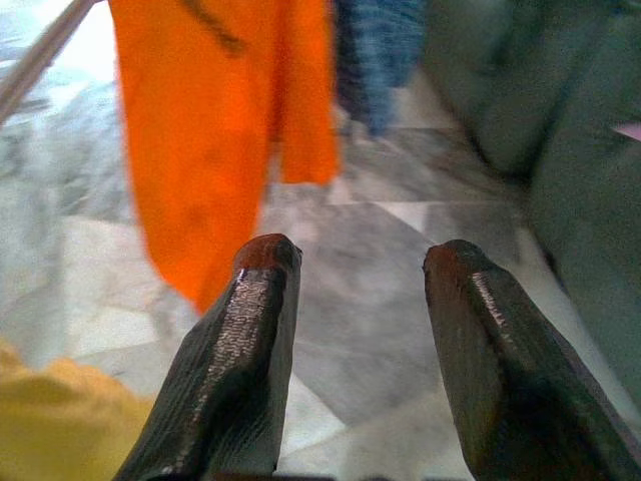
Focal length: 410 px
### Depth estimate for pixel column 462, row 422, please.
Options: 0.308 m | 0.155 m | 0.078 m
0.078 m

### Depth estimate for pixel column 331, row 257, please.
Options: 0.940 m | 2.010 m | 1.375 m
0.940 m

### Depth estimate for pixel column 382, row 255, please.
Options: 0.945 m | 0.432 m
0.945 m

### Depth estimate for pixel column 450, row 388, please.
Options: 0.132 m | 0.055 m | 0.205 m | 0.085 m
0.085 m

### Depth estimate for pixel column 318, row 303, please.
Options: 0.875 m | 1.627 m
0.875 m

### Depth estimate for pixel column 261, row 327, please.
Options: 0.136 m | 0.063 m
0.063 m

